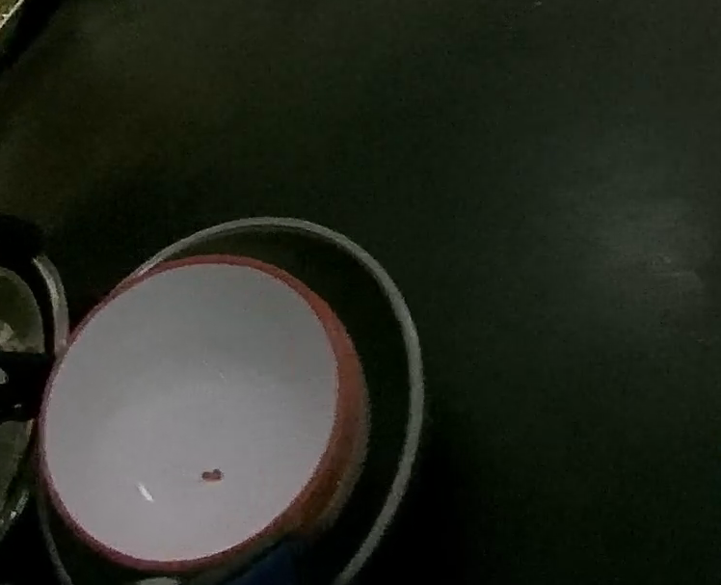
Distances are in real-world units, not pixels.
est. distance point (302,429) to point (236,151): 18 centimeters.
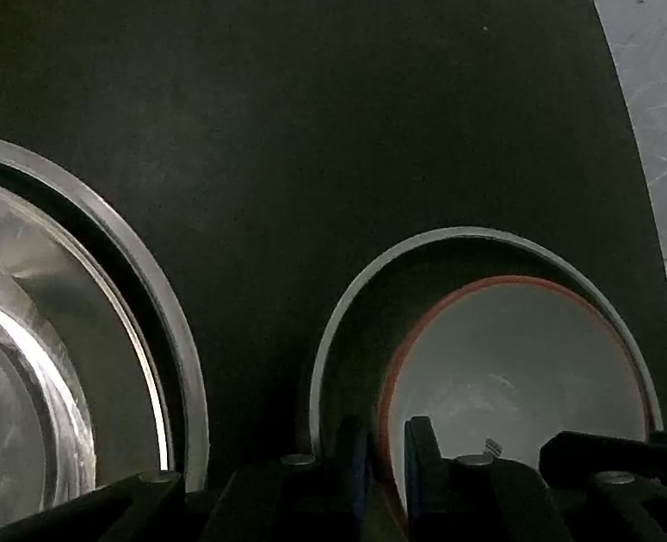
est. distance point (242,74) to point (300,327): 11 centimeters.
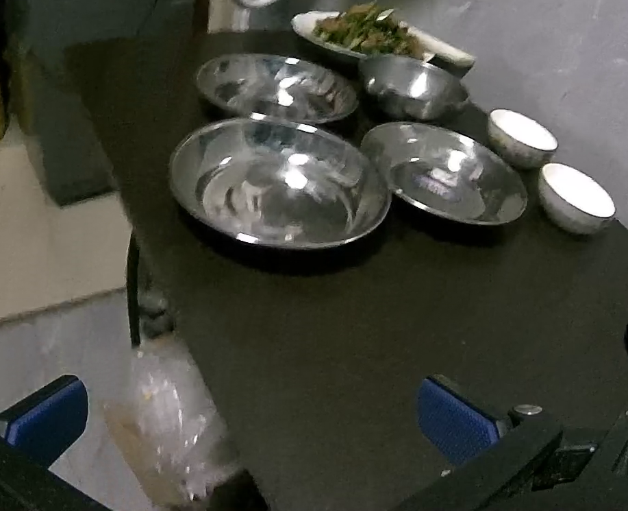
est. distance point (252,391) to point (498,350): 17 centimeters.
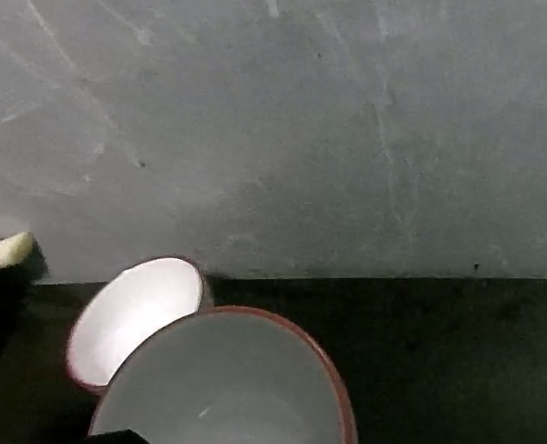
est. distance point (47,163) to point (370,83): 20 centimeters.
